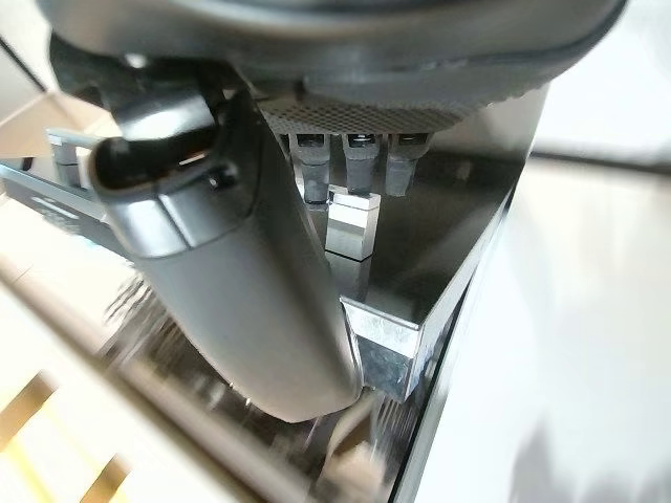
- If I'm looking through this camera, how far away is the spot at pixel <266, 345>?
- The depth is 0.071 metres.
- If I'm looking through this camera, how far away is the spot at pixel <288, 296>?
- The depth is 0.067 metres.
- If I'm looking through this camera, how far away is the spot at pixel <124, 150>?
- The depth is 0.051 metres.
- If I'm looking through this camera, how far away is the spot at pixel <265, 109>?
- The depth is 0.068 metres.
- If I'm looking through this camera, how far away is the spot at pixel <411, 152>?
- The depth is 0.142 metres.
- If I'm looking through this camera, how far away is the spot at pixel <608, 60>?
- The depth is 0.585 metres.
